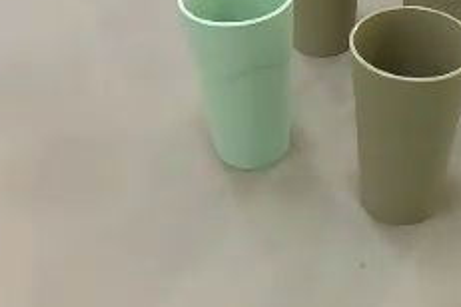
The grey-brown cup at <410, 50> has a width of 3 inches.
The true length of the grey-brown cup at <410, 50>, not its pixel size, is 7 inches.
